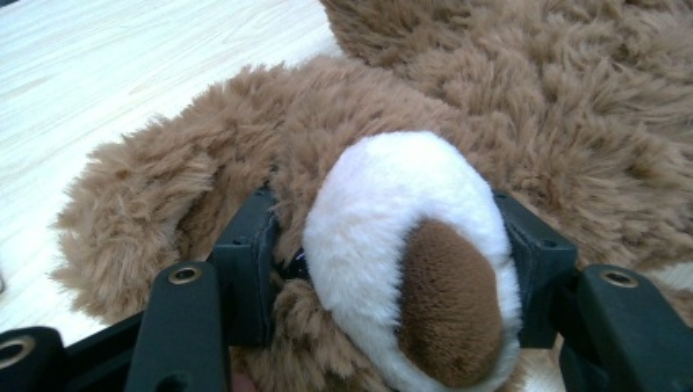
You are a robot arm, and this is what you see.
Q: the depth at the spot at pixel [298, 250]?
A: 88 millimeters.
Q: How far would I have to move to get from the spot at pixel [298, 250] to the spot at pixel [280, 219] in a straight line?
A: 10 millimeters.
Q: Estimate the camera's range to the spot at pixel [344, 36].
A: 195 millimeters.
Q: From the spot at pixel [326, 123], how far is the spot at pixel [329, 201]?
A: 28 millimeters.
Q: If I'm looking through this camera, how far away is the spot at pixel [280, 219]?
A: 92 millimeters.
